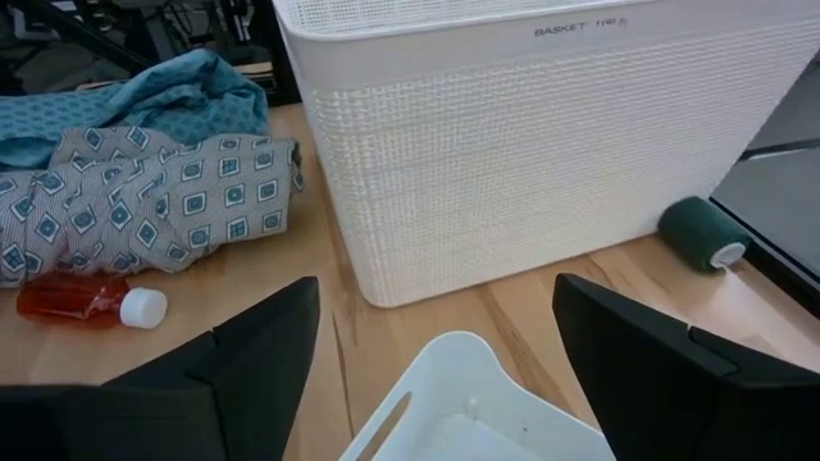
Q: Would it be wrong to say the gripper is to the right of the red bottle at column 95, row 301 in the wrist camera image?
A: No.
Q: In a horizontally flipped print of this photo, which half, right or left, should you tell a friend to check for the white cap at column 144, row 307?
A: Right.
